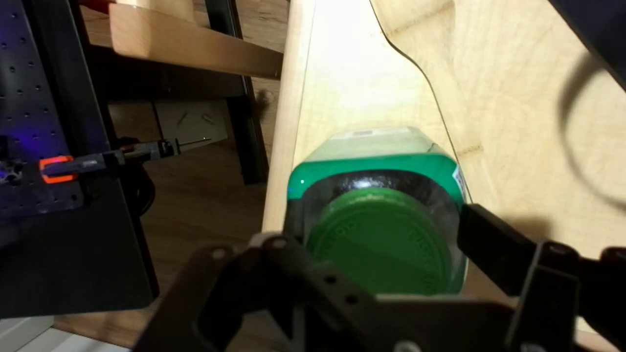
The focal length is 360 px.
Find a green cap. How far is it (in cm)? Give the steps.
Position in the image: (377, 235)
Endpoints: (328, 204), (450, 282)
Apparent span = sqrt((450 - 328)**2 + (282 - 204)**2) = 145 px
True span ~ 6.0 cm
Distance from the camera = focal length * true span / apparent span = 360 * 6.0 / 145 = 14.9 cm
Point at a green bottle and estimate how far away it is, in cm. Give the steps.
Position in the image: (377, 186)
Endpoints: (286, 214), (460, 210)
Apparent span = sqrt((460 - 286)**2 + (214 - 210)**2) = 174 px
True span ~ 7.8 cm
Distance from the camera = focal length * true span / apparent span = 360 * 7.8 / 174 = 16.1 cm
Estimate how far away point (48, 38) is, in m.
0.396
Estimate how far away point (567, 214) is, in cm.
31.7
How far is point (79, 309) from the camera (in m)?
0.484
